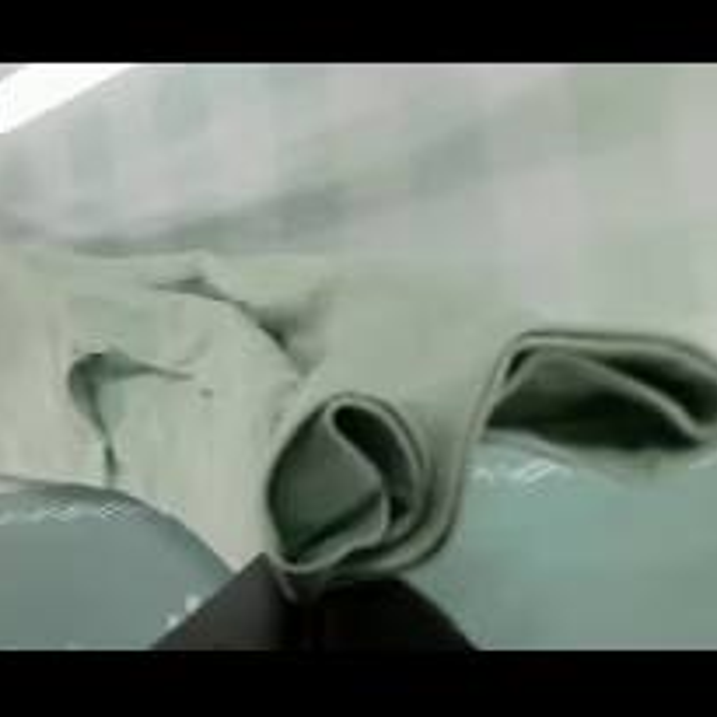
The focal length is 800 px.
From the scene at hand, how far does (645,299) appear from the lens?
0.35 meters

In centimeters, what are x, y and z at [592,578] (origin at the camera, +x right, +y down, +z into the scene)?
(10.7, 10.1, 37.0)

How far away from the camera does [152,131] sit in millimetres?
492

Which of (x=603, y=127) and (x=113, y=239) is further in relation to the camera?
(x=113, y=239)

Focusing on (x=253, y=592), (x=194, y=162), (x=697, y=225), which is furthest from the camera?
(x=194, y=162)

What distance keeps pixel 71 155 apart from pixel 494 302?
0.31 meters

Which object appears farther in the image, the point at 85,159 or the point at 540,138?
the point at 85,159

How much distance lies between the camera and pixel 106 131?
511 millimetres

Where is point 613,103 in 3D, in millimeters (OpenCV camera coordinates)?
(109, -110, 361)

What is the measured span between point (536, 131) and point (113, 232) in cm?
27.1

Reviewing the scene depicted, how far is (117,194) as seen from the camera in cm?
50.6

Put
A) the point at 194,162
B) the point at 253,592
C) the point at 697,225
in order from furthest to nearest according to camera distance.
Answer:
the point at 194,162
the point at 697,225
the point at 253,592

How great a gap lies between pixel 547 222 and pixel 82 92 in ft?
1.06

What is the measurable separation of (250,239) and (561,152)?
17.5cm

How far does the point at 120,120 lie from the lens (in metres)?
0.51

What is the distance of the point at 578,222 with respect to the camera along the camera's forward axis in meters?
0.37

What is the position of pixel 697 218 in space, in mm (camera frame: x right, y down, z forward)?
(139, -57, 345)

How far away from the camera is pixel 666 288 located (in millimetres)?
350

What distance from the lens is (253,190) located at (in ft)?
1.49

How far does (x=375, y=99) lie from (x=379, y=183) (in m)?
0.04

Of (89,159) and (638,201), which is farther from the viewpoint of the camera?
(89,159)

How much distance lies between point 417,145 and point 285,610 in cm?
30.3

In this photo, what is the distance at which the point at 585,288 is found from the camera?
1.202ft
